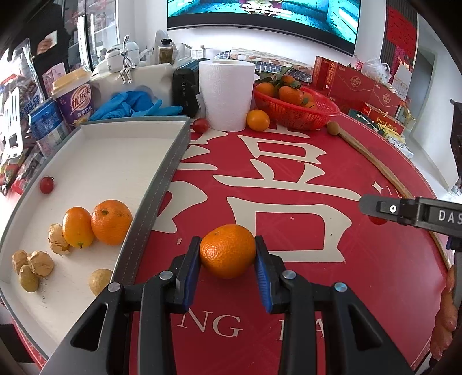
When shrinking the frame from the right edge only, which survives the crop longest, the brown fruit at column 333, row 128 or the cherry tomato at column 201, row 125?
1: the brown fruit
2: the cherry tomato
2

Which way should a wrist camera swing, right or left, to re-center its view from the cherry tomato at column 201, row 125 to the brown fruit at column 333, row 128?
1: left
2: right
2

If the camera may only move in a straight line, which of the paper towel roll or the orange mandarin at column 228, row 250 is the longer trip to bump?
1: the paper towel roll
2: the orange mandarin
1

